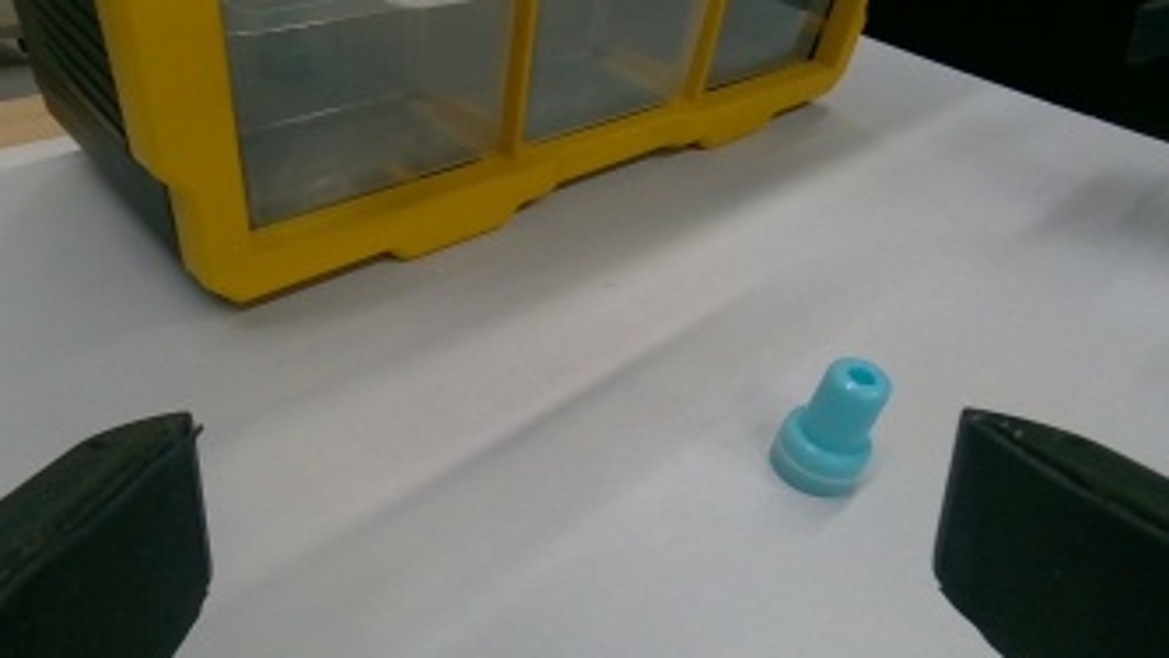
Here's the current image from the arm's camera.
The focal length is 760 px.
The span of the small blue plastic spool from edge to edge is two centimetres.
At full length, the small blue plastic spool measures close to four centimetres.
